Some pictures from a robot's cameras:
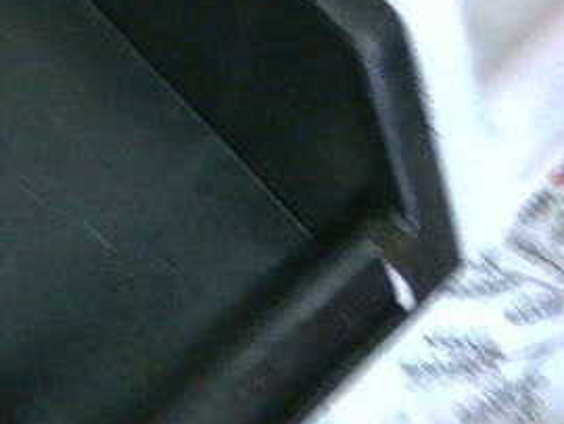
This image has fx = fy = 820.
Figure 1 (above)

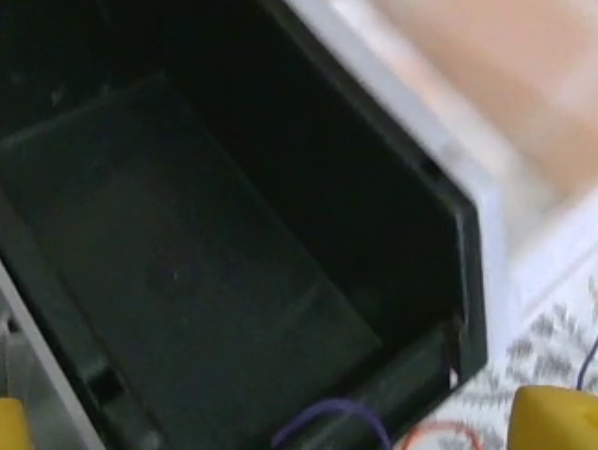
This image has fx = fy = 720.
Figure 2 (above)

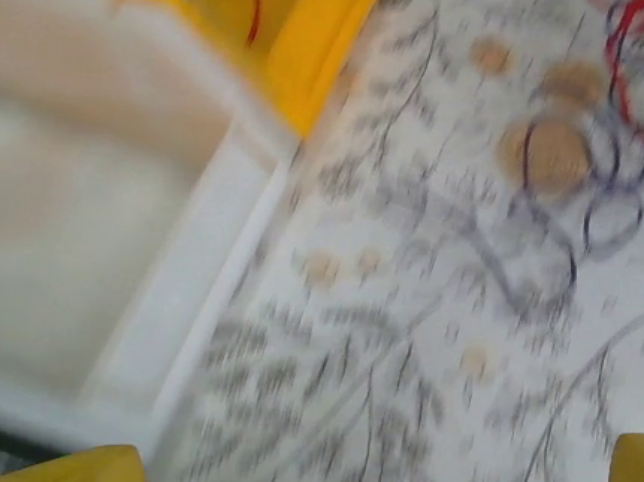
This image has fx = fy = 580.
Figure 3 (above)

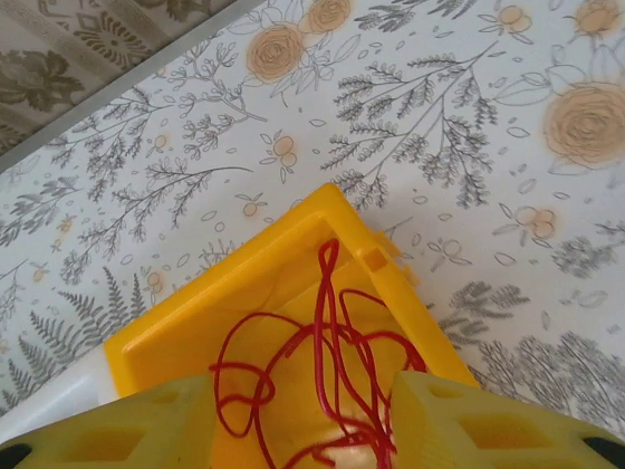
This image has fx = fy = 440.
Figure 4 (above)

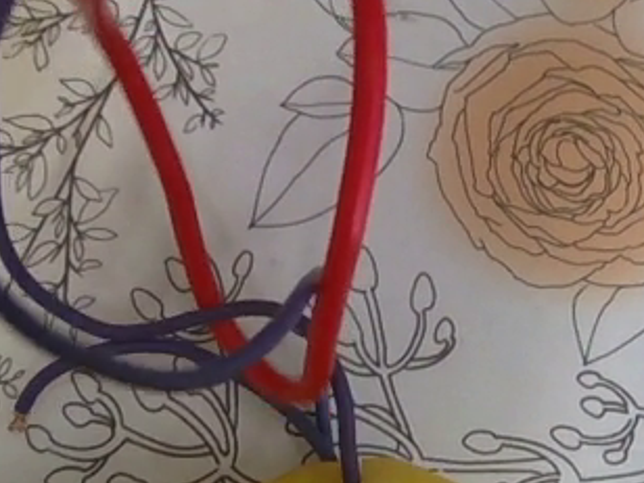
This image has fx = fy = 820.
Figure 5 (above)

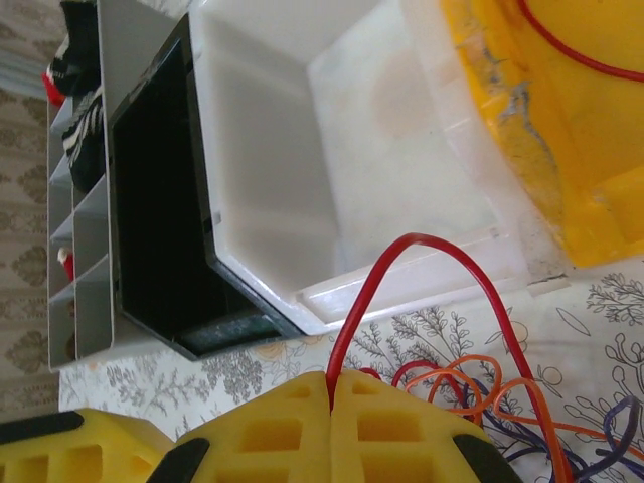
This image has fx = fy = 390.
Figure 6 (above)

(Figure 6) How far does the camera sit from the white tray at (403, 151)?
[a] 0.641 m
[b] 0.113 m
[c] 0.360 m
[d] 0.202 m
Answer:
[d] 0.202 m
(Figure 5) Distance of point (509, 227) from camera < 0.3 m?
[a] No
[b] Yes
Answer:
[b] Yes
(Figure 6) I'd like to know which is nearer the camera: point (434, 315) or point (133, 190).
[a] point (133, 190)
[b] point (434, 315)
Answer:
[b] point (434, 315)
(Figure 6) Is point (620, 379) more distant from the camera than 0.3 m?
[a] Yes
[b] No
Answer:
[b] No
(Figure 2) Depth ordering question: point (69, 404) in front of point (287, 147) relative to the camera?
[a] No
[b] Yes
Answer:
[b] Yes
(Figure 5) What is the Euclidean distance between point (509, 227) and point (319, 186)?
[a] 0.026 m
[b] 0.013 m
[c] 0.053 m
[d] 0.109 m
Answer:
[a] 0.026 m
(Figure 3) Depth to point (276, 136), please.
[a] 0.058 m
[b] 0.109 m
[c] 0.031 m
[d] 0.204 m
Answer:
[d] 0.204 m
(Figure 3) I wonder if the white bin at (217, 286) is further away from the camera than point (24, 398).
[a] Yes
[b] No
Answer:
[a] Yes
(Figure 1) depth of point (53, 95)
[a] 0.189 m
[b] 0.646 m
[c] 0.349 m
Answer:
[a] 0.189 m
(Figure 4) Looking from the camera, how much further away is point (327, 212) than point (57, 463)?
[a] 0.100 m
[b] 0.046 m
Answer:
[a] 0.100 m
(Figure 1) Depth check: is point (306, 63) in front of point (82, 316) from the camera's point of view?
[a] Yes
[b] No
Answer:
[a] Yes
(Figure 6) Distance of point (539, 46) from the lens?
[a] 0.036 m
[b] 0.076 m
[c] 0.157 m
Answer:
[c] 0.157 m
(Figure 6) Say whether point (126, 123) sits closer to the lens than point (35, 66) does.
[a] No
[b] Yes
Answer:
[b] Yes
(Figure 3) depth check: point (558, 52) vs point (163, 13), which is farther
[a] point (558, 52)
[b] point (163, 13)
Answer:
[a] point (558, 52)
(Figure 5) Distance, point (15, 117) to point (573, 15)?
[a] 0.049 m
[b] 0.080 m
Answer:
[b] 0.080 m
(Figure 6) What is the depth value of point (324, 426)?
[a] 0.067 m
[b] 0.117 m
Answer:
[a] 0.067 m
